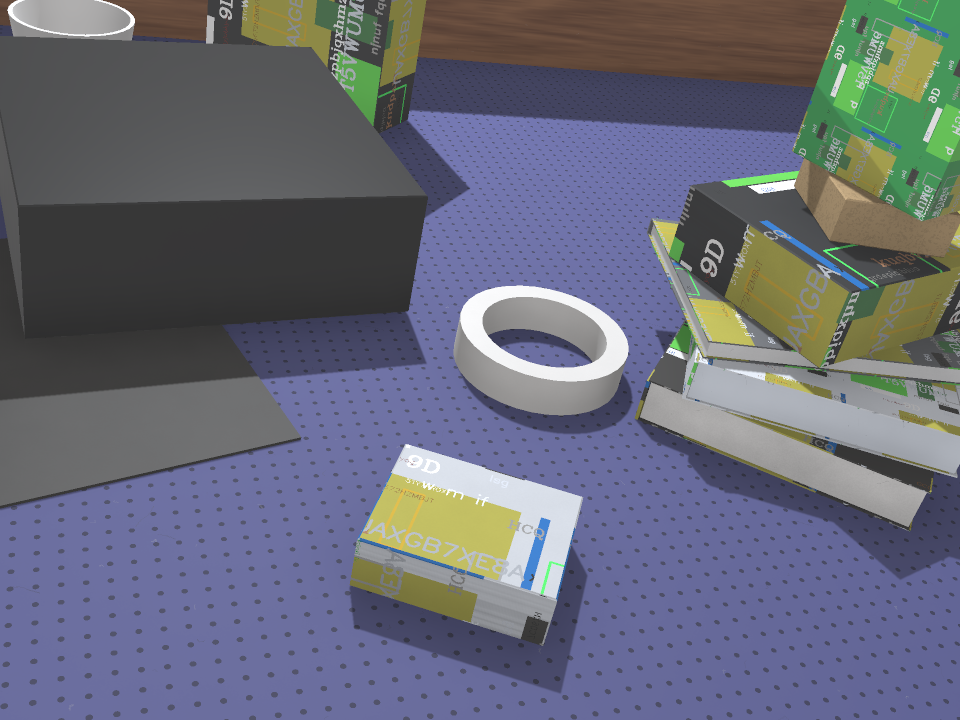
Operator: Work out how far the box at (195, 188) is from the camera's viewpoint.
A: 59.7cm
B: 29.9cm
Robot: A
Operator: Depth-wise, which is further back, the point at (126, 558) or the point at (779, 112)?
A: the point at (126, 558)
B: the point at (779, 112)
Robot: B
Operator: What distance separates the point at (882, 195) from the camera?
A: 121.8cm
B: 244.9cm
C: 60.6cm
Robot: C
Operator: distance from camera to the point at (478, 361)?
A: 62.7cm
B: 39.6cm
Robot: A
